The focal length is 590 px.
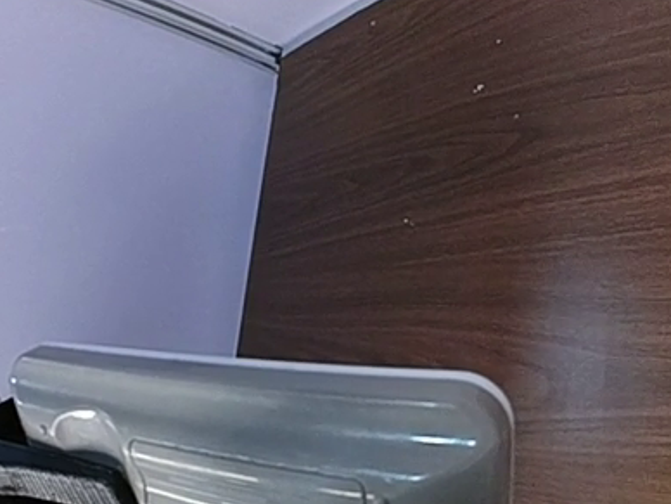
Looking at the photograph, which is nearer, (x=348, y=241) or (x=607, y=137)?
(x=607, y=137)

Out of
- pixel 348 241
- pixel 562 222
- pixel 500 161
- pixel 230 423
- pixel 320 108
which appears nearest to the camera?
pixel 230 423

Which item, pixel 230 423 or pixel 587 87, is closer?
pixel 230 423

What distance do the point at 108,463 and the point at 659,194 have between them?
0.371 metres

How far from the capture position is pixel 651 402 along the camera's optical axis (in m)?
0.330

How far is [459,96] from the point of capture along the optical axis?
530mm

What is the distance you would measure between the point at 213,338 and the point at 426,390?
2.322 feet

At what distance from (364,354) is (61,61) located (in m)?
0.530

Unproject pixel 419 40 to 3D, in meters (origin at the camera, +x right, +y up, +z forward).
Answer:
(0.092, 0.223, 0.594)

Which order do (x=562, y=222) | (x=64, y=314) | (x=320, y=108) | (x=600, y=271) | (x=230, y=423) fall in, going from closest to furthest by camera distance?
(x=230, y=423)
(x=600, y=271)
(x=562, y=222)
(x=64, y=314)
(x=320, y=108)

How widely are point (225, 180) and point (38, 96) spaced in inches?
11.19

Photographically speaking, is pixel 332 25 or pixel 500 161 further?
pixel 332 25

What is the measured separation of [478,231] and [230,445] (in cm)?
40.1

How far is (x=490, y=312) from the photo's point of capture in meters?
0.451

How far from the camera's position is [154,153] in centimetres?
74.9

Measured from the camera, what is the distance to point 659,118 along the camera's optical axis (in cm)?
36.7

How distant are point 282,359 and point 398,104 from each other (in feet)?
1.003

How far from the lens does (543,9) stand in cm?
46.9

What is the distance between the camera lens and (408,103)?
0.586m

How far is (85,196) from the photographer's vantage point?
26.93 inches

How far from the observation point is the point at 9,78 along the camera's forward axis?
0.634m

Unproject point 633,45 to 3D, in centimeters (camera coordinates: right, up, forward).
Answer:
(23.0, 15.7, 39.2)

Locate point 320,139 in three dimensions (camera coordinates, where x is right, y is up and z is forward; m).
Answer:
(-0.017, 0.134, 0.695)
